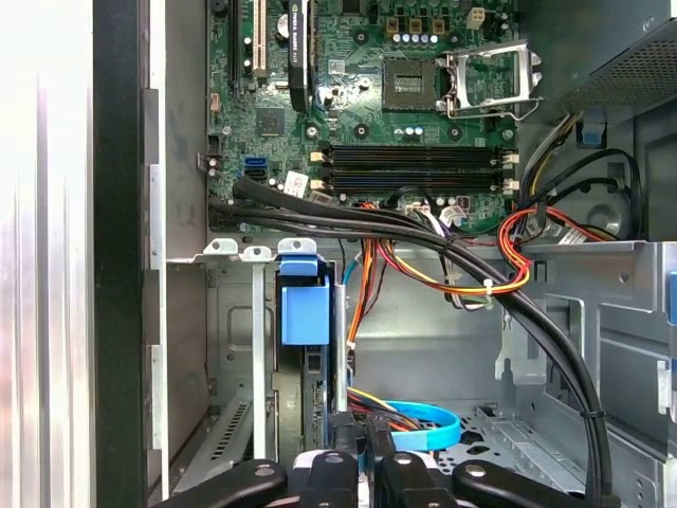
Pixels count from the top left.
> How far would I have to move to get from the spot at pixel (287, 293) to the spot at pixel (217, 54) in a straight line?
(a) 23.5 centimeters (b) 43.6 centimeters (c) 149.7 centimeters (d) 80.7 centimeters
(a) 23.5 centimeters
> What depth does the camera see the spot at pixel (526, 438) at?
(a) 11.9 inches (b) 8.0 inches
(a) 11.9 inches
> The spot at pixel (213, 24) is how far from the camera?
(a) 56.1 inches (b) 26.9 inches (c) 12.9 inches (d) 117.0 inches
(c) 12.9 inches
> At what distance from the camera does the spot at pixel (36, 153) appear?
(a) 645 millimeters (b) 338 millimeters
(b) 338 millimeters
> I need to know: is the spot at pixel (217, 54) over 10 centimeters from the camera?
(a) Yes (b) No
(a) Yes
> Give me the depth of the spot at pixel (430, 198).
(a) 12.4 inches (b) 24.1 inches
(a) 12.4 inches
